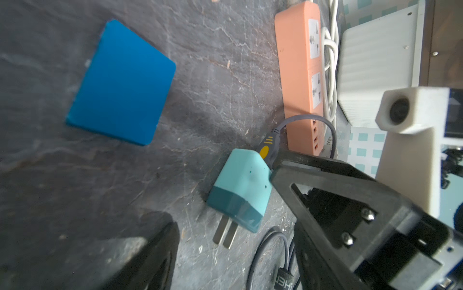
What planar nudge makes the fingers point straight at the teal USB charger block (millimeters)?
4mm to the right, then 11mm up.
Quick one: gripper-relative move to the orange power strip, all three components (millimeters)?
61mm to the right, then 108mm up, then 120mm forward.
